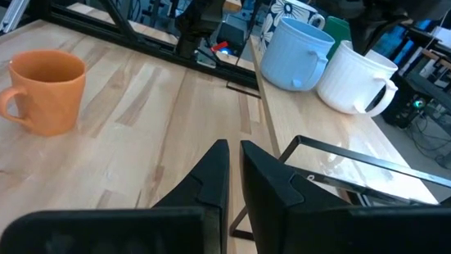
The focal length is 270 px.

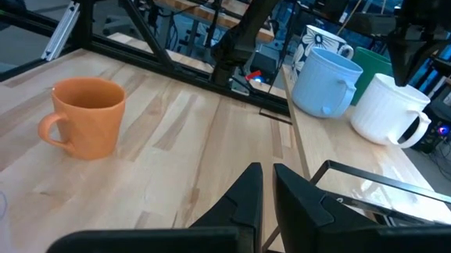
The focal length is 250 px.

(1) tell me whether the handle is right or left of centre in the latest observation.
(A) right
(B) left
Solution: B
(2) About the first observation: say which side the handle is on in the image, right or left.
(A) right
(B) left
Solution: B
